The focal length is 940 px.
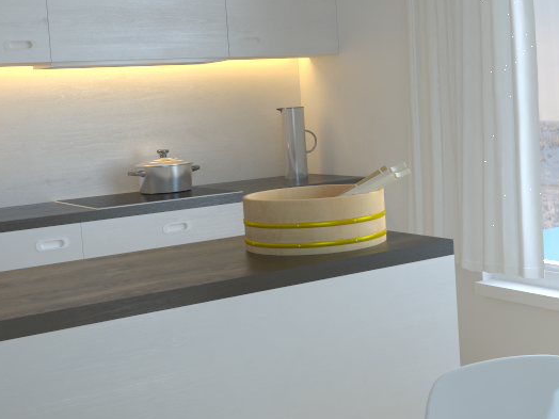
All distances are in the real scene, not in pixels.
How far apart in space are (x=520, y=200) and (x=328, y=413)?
1.55 metres

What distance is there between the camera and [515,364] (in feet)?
4.91

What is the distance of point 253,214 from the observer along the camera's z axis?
243 centimetres

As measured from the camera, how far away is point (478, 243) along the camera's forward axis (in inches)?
145

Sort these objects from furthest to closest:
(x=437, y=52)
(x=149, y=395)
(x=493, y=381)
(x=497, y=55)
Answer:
(x=437, y=52) → (x=497, y=55) → (x=149, y=395) → (x=493, y=381)

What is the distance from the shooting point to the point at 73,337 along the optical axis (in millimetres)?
1935

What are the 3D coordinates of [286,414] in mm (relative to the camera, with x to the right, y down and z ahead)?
(18, 468, 2197)

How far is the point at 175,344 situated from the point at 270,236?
1.47 feet

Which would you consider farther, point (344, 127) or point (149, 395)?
point (344, 127)

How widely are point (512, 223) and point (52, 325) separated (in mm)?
2126

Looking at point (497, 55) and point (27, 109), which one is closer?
point (497, 55)

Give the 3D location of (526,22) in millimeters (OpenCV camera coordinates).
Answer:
(920, -696, 3430)

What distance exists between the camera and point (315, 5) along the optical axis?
4.50 m

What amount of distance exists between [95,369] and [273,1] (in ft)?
9.06

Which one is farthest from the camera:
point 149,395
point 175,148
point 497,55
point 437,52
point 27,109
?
point 175,148

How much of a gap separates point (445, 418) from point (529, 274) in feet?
7.03

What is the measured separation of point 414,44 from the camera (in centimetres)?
398

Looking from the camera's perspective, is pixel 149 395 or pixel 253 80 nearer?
pixel 149 395

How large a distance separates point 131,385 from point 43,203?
244 centimetres

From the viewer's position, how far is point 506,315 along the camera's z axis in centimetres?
377

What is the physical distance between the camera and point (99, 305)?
1.96 metres

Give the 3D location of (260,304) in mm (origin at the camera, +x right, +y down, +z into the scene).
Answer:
(-40, 212, 2145)

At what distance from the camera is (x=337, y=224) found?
92.3 inches
